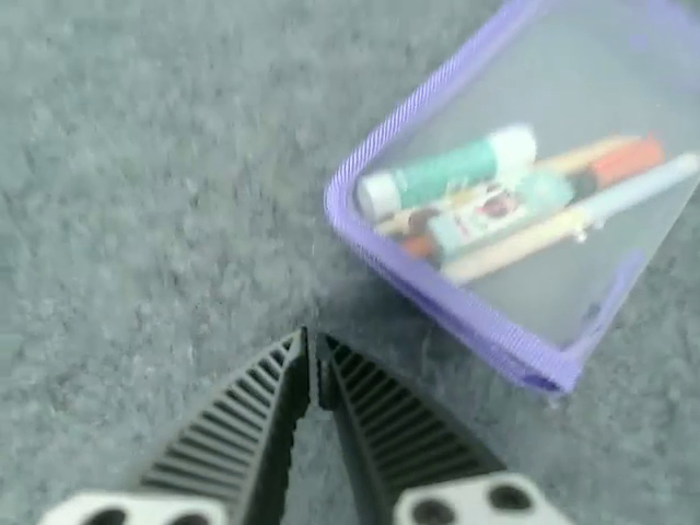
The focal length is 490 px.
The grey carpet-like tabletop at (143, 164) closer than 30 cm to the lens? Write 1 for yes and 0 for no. 1
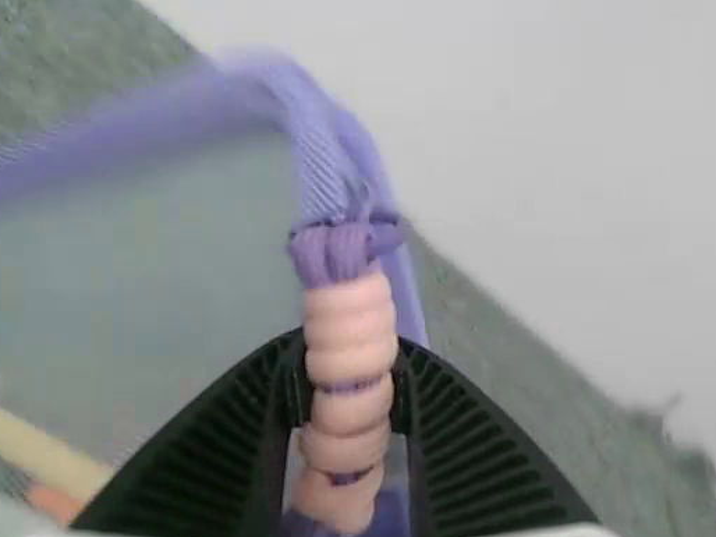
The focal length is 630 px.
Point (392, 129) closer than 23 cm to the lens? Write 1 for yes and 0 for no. 0
